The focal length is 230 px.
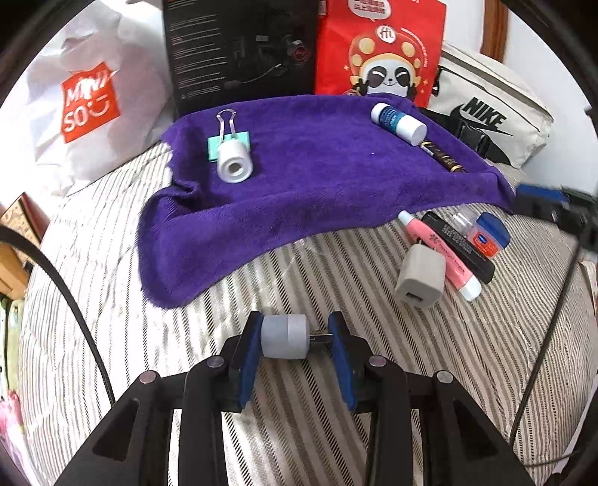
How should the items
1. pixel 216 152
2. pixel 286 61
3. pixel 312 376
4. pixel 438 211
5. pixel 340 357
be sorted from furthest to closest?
pixel 286 61, pixel 216 152, pixel 438 211, pixel 312 376, pixel 340 357

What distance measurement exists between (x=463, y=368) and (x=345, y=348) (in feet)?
0.308

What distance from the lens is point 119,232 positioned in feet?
0.544

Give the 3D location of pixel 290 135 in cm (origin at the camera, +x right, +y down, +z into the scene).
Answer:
(-0.5, -14.5, 24.0)

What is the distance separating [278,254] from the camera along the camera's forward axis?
0.153 metres

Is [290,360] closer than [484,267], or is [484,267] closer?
[290,360]

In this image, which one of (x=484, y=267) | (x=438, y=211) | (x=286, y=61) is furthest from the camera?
(x=286, y=61)

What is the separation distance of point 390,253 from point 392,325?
2.12 inches

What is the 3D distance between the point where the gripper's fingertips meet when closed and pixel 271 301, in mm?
18

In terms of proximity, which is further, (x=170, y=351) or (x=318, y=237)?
(x=318, y=237)

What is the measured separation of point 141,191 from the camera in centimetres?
19.8

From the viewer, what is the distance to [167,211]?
120 millimetres

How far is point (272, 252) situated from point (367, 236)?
0.229 feet

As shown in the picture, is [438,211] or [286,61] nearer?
[438,211]

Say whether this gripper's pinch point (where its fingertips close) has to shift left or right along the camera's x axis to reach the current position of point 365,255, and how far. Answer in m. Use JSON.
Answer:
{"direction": "right", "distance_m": 0.049}

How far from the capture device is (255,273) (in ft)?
0.474

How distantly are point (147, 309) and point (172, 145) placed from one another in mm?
161

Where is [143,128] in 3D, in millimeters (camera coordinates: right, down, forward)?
(-201, -174, 219)

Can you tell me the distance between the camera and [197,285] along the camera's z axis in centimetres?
13.4

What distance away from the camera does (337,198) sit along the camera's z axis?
0.449 feet

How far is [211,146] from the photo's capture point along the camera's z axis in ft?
0.663

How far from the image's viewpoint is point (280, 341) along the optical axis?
0.339 feet

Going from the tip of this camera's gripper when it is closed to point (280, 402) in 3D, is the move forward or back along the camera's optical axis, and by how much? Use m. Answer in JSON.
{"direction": "back", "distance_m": 0.029}

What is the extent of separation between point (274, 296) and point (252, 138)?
19.2 centimetres

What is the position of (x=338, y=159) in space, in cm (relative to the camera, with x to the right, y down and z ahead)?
(4.4, -9.9, 21.1)

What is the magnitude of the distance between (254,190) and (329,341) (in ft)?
0.433

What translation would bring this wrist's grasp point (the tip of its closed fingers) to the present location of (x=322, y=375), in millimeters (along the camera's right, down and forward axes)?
(15, 26, -20)
